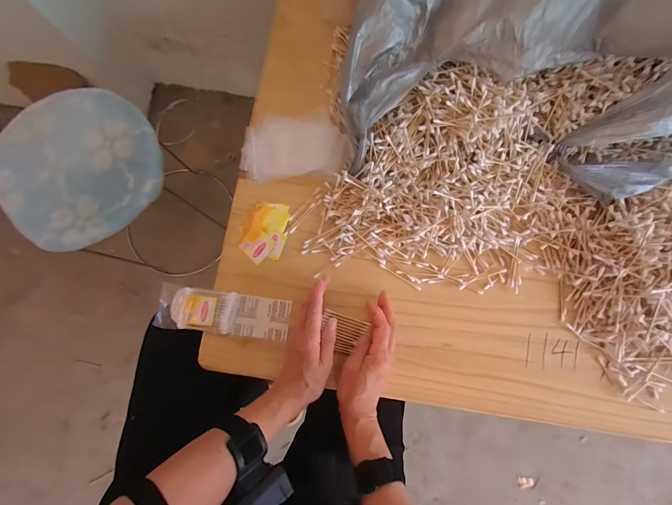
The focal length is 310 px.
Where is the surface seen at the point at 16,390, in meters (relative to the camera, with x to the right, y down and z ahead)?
(-0.930, 0.400, 0.915)

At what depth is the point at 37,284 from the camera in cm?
93.6

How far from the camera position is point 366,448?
34.6cm

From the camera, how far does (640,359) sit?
1.411 feet

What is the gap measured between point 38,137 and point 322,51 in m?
0.549

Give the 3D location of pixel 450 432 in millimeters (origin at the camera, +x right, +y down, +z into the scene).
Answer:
(309, 485, 852)

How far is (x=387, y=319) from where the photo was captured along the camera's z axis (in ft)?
1.361

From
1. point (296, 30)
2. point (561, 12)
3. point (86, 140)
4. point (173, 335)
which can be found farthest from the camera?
point (173, 335)

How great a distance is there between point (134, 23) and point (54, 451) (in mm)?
1186

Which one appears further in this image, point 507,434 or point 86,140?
point 507,434

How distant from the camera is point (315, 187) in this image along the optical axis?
0.491m

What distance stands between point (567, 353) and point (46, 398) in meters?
1.292

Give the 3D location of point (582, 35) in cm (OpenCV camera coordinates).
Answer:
(31.6, -27.9, 40.4)

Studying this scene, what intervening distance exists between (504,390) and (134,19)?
1.123m

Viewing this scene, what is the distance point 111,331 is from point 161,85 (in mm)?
779

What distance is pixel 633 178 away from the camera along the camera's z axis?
43.7 centimetres

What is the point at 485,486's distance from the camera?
0.839 m

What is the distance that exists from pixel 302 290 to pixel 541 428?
2.697 ft

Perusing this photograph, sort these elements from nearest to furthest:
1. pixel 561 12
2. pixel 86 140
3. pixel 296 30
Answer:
pixel 561 12 → pixel 296 30 → pixel 86 140

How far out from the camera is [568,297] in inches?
17.90

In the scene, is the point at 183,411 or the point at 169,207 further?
the point at 169,207

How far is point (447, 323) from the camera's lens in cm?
45.4
